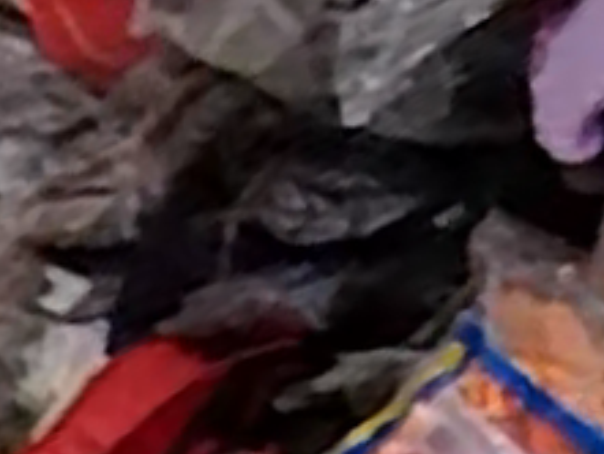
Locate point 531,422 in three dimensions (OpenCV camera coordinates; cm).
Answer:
(15.3, 13.0, 128.1)

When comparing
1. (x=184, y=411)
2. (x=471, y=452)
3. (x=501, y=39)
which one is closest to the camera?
(x=471, y=452)

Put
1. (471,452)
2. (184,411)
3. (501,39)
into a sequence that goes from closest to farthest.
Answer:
(471,452)
(501,39)
(184,411)

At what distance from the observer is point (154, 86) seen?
2.208 meters

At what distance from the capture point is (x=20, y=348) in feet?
6.496

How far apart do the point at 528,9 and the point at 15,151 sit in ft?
3.317

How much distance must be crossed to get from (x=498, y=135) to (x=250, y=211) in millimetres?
321

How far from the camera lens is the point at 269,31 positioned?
1.597m

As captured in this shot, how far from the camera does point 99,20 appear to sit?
2.344 metres

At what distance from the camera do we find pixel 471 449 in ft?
4.260

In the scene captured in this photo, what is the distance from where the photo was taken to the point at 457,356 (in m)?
1.353

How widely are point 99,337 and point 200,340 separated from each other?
24.0cm

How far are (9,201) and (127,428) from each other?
67.7 cm

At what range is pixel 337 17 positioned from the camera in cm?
154.0

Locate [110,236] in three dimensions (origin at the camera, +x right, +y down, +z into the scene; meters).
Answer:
(-0.192, 0.010, 1.956)

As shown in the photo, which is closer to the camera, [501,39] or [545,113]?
[545,113]

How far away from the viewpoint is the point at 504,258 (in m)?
1.352

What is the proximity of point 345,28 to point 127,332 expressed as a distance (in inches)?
19.01

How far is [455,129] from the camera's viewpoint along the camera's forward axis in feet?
5.112

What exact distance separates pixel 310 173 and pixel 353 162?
4.8 centimetres

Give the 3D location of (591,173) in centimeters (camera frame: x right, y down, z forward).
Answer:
(21.7, -4.0, 143.6)

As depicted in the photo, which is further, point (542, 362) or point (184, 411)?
point (184, 411)
